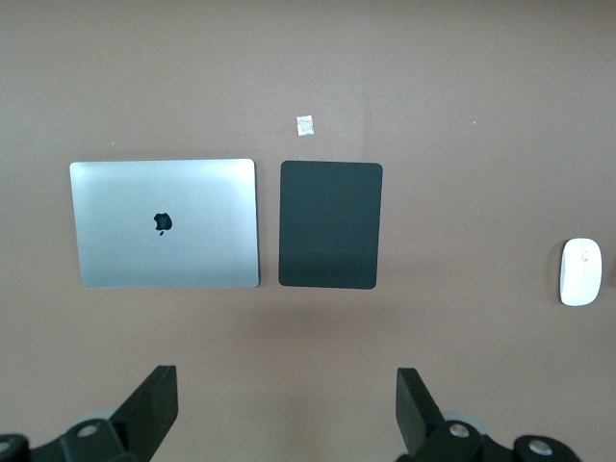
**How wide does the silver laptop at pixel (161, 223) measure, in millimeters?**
208 millimeters.

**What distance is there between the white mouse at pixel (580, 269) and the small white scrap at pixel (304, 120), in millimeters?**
503 millimeters.

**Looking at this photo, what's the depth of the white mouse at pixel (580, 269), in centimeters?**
59.5 centimeters.

